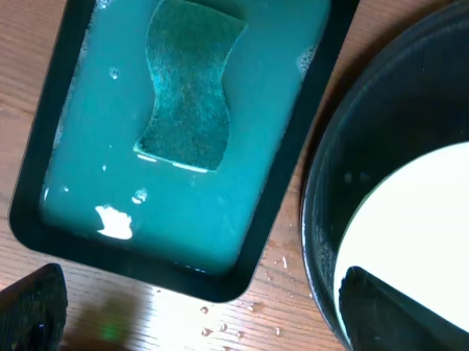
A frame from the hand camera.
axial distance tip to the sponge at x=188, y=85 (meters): 0.176
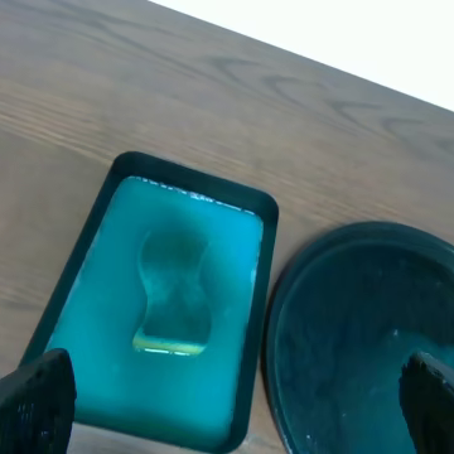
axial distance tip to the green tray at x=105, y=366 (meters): 0.203
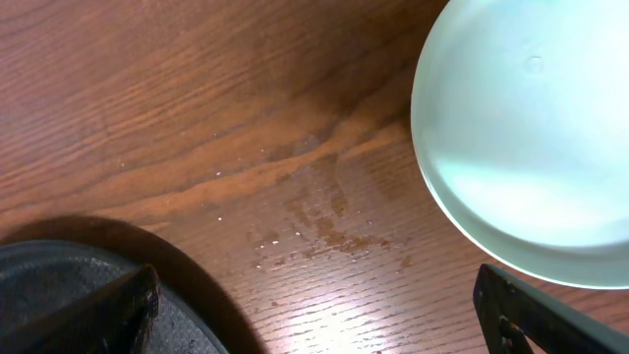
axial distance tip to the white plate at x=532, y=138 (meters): 0.111
